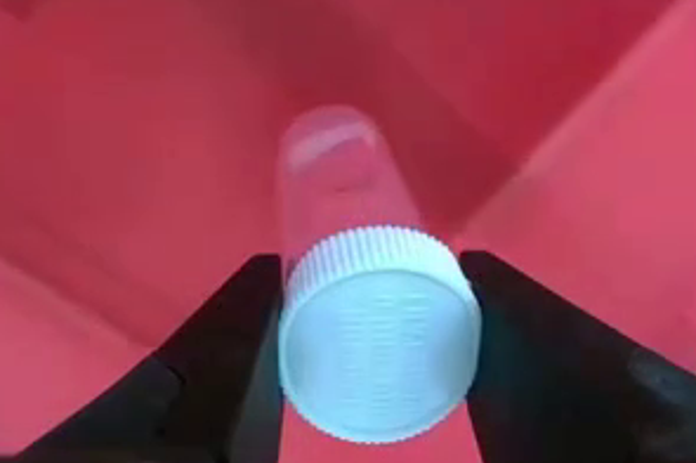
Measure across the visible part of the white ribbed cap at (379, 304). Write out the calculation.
Physical span ≈ 2.6 cm
Endpoints: (379, 227), (379, 442)
Apparent span = 442 - 227 = 215 px
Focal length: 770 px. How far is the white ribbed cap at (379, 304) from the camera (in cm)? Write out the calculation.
Depth = focal length × physical span / apparent span = 770 × 2.6 / 215 = 9.3 cm
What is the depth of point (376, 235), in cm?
9.2
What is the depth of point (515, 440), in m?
0.083
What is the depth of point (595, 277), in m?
0.158
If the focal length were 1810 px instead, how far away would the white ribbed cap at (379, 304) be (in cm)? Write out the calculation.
Depth = focal length × physical span / apparent span = 1810 × 2.6 / 215 = 21.9 cm
